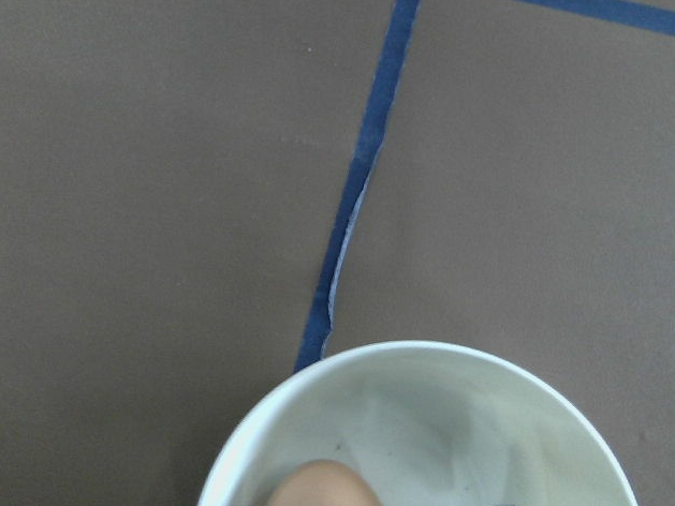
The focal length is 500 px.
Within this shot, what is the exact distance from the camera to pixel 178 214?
195 millimetres

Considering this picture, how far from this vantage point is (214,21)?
0.667ft

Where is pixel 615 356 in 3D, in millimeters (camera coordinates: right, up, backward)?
(101, -38, -182)

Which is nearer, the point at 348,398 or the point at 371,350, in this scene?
the point at 371,350

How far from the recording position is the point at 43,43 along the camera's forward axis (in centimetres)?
20.6

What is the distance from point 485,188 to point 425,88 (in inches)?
1.81

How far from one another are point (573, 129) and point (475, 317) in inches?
3.23

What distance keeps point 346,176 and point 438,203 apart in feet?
0.121

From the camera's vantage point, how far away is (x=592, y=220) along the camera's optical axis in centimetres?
18.8

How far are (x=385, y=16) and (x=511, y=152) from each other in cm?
7.4

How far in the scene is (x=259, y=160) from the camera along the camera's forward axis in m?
0.196

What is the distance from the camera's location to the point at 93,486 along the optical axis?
7.24 inches

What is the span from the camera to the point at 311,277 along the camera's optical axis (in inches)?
7.48

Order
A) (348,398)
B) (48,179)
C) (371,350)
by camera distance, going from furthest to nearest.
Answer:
(48,179) > (348,398) > (371,350)

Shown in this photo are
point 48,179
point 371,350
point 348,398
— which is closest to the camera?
point 371,350

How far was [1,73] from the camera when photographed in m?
0.205

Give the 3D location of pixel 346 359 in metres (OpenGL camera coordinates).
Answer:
(0.002, -0.031, -0.143)

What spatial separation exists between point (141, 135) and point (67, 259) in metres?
0.057

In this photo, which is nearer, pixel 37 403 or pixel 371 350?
pixel 371 350

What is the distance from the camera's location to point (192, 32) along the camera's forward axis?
0.203 m

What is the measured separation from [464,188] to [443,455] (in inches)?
3.88

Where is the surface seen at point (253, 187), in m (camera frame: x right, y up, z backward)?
(-0.033, 0.026, -0.195)
